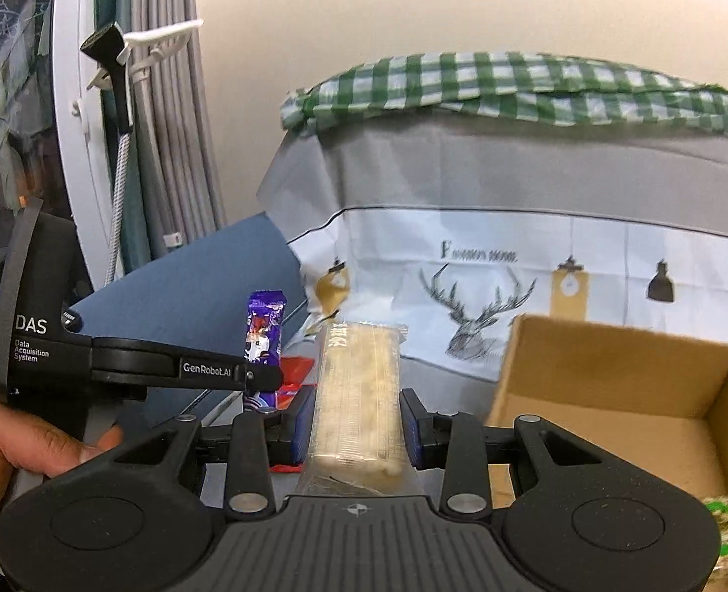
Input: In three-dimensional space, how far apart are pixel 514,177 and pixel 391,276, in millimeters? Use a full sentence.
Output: Pixel 391,276 lies at a distance from pixel 514,177 of about 273 millimeters.
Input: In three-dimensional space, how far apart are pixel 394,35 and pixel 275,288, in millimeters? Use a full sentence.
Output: Pixel 275,288 lies at a distance from pixel 394,35 of about 604 millimeters.
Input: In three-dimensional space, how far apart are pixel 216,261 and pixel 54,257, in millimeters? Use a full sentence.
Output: Pixel 54,257 lies at a distance from pixel 216,261 of about 390 millimeters.
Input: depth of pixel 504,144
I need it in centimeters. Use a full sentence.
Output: In camera coordinates, pixel 504,144 has a depth of 54.3 centimeters.
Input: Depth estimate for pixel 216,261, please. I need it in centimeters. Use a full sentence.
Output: Along the camera's viewing axis, pixel 216,261 is 49.6 centimeters out.
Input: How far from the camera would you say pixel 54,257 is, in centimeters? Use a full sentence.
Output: Along the camera's viewing axis, pixel 54,257 is 11.6 centimeters out.
